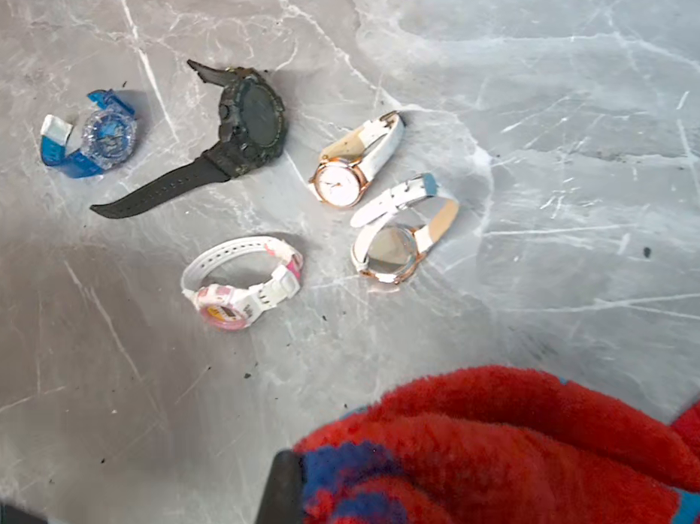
the pink-and-white watch @ (229,307)_width	2.4 inches
farther from camera (the black watch @ (250,106) vs the pink-and-white watch @ (229,307))	The black watch
